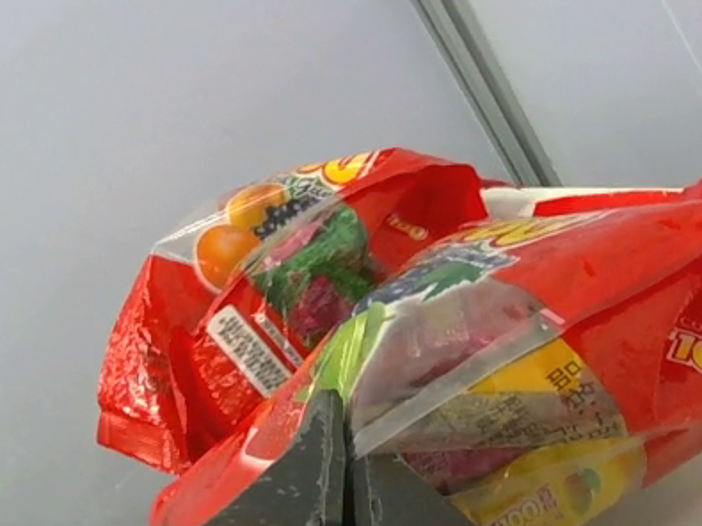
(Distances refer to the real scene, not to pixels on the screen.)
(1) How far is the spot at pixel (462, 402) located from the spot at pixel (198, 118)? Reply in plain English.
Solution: It's about 487 millimetres.
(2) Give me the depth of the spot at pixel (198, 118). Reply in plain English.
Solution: I'd estimate 558 millimetres.
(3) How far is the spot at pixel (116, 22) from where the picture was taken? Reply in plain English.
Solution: The spot at pixel (116, 22) sits about 517 millimetres away.
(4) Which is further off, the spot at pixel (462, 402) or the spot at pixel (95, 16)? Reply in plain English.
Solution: The spot at pixel (95, 16) sits farther back.
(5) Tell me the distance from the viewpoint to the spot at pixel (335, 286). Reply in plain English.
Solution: The spot at pixel (335, 286) sits about 272 millimetres away.
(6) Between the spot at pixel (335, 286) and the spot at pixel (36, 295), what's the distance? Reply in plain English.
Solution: roughly 364 millimetres
